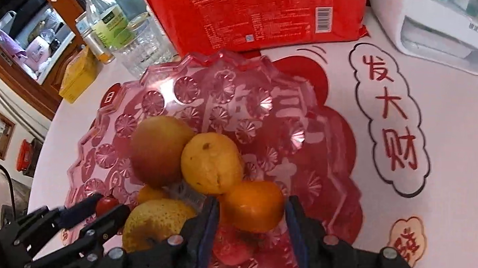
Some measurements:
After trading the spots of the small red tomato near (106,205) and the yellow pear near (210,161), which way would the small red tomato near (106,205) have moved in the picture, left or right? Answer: Right.
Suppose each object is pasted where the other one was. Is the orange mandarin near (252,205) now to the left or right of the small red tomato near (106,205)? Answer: Left.
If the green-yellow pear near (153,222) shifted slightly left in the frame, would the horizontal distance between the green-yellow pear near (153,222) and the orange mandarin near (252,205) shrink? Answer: No.
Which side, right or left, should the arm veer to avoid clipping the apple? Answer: Right.
